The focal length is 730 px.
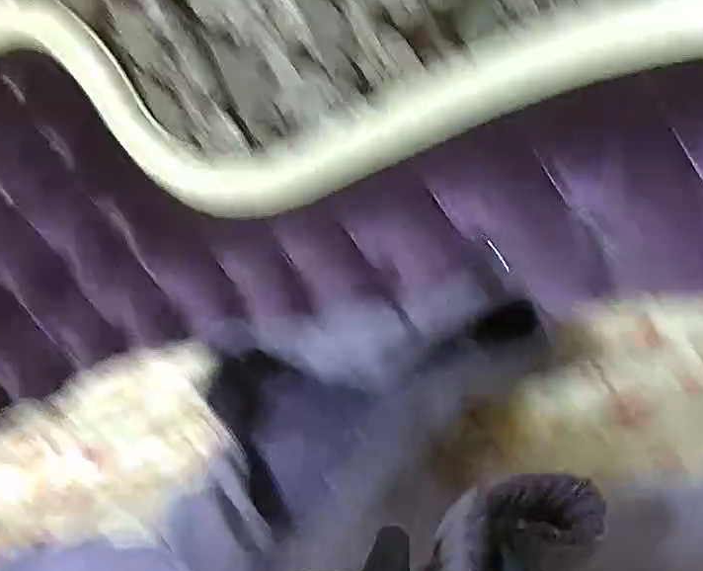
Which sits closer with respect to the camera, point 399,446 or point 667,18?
point 399,446

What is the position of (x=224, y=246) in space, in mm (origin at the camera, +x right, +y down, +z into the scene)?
(-122, -39, 706)

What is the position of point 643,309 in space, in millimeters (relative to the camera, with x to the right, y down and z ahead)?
(179, 12, 432)

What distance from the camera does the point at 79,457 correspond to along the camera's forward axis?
58.4cm

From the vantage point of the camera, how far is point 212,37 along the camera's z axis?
25.23 inches

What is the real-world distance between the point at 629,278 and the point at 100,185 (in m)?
0.57

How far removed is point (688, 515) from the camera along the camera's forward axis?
0.736ft

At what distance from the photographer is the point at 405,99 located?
0.56 meters

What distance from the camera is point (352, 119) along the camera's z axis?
61.3 centimetres

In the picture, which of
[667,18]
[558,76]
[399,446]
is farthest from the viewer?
[558,76]

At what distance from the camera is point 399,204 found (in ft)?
1.80

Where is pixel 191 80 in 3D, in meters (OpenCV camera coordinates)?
(-0.158, -0.200, 0.691)

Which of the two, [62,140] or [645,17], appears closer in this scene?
[645,17]

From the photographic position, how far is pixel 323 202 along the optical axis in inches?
24.27

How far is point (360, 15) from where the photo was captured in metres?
0.54

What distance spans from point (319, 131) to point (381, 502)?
41.2cm

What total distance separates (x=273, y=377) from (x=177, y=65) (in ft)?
1.32

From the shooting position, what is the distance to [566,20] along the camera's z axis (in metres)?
0.46

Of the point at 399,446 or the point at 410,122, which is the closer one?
the point at 399,446

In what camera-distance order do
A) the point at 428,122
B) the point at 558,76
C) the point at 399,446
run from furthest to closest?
the point at 428,122 → the point at 558,76 → the point at 399,446

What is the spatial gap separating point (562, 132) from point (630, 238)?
0.265ft

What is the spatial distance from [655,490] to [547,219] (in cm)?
25.2
